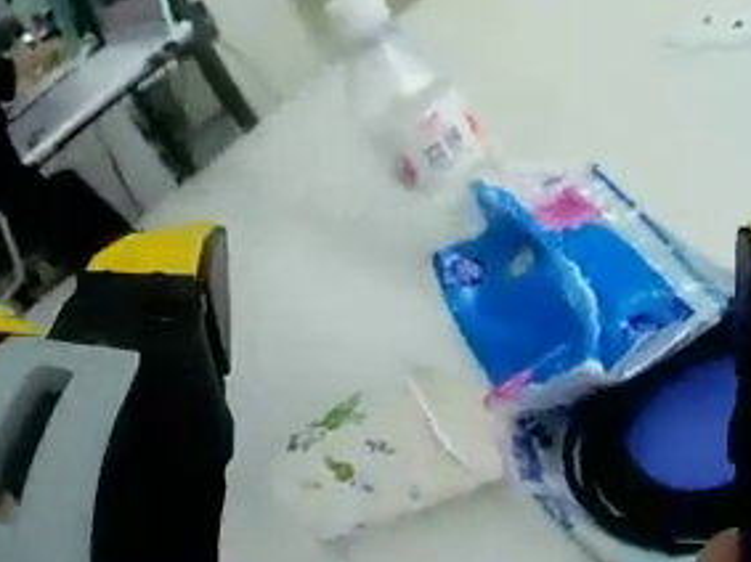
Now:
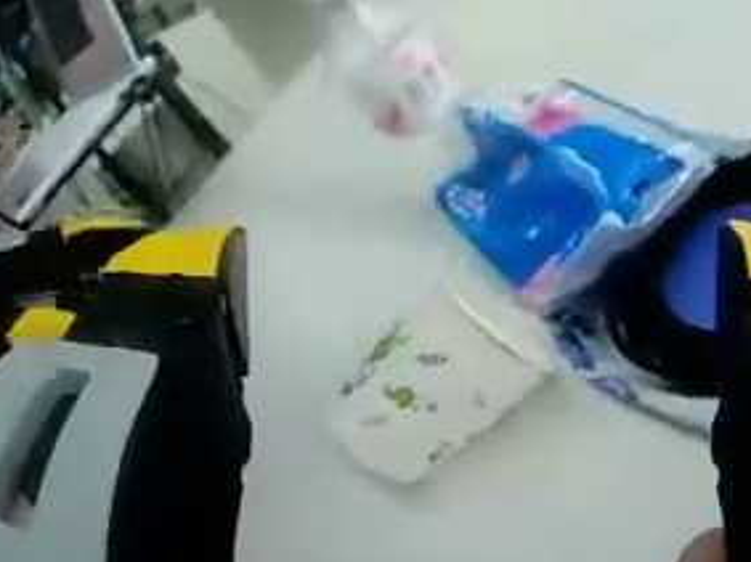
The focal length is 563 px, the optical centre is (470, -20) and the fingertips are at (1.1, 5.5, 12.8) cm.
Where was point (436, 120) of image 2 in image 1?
[450, 183]
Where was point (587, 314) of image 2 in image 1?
[550, 426]
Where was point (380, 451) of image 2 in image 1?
[311, 511]
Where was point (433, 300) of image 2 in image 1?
[394, 387]
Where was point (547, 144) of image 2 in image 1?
[555, 245]
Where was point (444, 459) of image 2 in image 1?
[372, 529]
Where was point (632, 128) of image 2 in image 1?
[648, 247]
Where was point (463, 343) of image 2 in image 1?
[412, 437]
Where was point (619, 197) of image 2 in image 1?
[613, 328]
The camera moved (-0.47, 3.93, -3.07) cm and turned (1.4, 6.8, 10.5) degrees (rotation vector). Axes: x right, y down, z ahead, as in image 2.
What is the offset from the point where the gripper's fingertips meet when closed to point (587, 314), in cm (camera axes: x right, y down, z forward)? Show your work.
In image 1: (550, 426)
Lens distortion: too large to triangulate
Estimated depth ≈ 21.0 cm
Right of the camera ≈ 5.1 cm
Down from the camera ≈ 14.6 cm
Offset = (right, down, depth) - fingertips = (5.1, 14.6, 21.0) - (1.1, 5.5, 12.8) = (4.0, 9.1, 8.2) cm
Between the fingers? no
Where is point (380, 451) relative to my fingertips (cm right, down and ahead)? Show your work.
In image 1: (311, 511)
Lens distortion: too large to triangulate
Estimated depth ≈ 15.7 cm
Right of the camera ≈ -3.4 cm
Down from the camera ≈ 18.2 cm
Offset = (right, down, depth) - fingertips = (-3.4, 18.2, 15.7) - (1.1, 5.5, 12.8) = (-4.5, 12.7, 2.9) cm
Between the fingers? no
